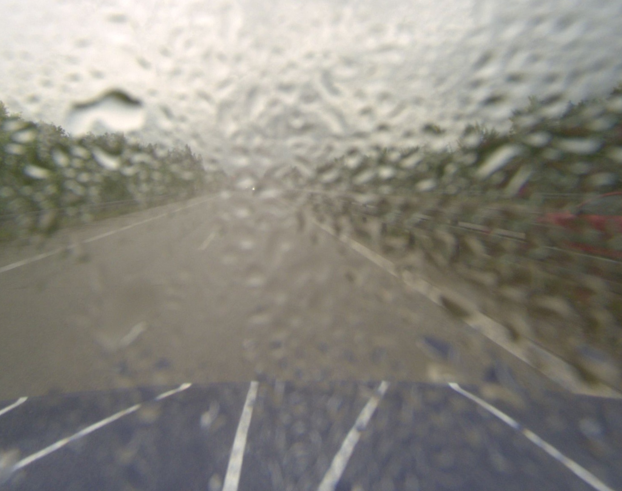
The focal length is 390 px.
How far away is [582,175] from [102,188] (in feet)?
98.9

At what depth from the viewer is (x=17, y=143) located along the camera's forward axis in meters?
15.3

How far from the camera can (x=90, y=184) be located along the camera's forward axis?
24.5 meters

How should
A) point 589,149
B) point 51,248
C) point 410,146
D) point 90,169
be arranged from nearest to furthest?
point 51,248
point 90,169
point 589,149
point 410,146

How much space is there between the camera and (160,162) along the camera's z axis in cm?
4691

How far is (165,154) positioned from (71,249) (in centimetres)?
4105

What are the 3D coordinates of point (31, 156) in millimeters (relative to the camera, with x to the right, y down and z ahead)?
(-12869, -3977, 15732)

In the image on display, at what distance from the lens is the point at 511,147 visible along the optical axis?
32.7 metres

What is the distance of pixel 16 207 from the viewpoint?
623 inches

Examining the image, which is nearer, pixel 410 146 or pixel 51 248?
pixel 51 248

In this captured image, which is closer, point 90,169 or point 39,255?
point 39,255

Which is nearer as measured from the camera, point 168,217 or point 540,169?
point 168,217

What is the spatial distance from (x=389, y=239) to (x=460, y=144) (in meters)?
29.2

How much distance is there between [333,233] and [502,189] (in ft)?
82.1

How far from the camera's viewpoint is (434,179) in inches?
1697

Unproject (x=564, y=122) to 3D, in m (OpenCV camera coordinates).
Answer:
(16.42, -8.24, 27.30)

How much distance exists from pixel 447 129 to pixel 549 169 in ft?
55.6

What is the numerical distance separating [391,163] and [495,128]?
866 inches

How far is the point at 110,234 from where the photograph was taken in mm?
12764

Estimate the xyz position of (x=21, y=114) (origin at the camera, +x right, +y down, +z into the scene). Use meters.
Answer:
(-14.01, -6.20, 16.17)

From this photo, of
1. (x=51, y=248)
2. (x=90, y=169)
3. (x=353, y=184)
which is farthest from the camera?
(x=353, y=184)

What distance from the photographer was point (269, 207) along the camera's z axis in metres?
3.75

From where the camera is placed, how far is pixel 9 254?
366 inches
